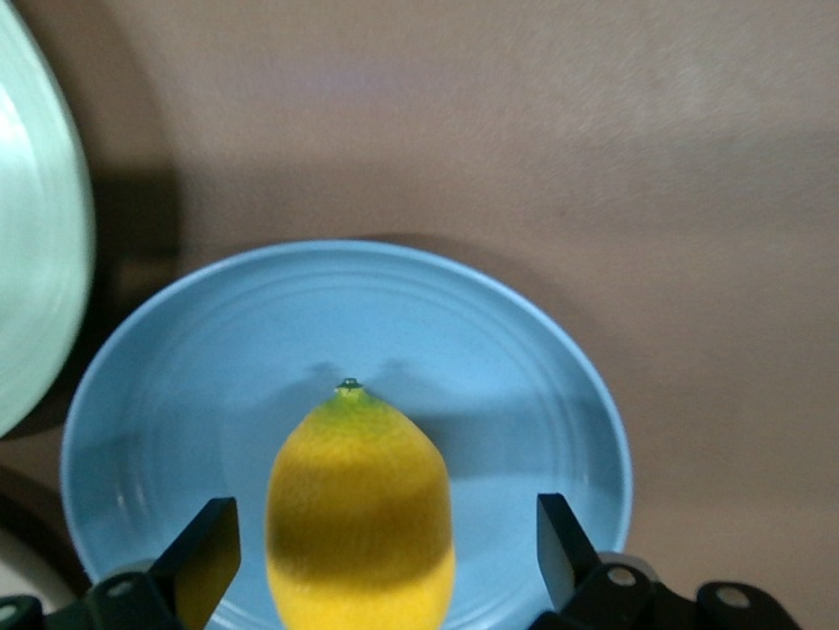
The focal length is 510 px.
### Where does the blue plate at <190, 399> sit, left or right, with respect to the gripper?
left

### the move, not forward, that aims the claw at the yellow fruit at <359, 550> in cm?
left by 0.7 and down by 0.1

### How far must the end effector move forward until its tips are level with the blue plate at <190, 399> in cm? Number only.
2.2

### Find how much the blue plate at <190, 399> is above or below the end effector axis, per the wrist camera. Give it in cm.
up by 2.8

